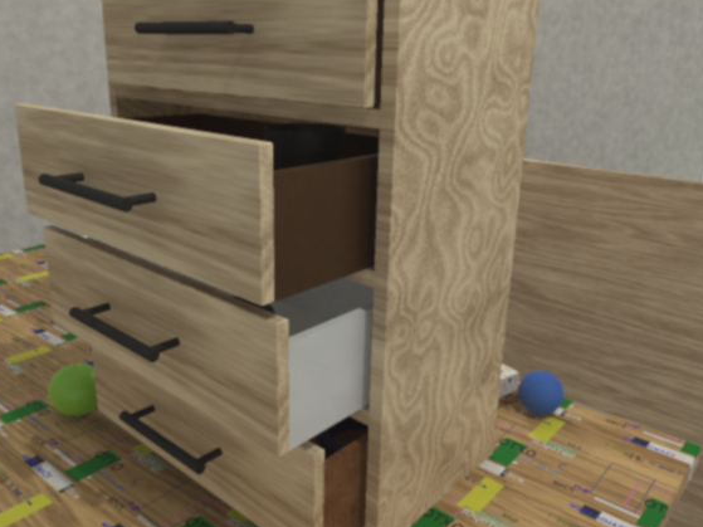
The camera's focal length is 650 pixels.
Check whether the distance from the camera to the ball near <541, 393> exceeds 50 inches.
No.
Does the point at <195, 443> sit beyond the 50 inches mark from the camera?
No.
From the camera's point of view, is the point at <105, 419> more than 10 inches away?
Yes.
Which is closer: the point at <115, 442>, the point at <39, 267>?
point at <115, 442>
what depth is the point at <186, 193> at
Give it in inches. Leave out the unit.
19.2
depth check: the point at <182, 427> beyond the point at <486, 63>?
Yes.
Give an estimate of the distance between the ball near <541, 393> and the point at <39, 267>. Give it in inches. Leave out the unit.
41.5
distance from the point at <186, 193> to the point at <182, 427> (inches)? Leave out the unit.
11.8
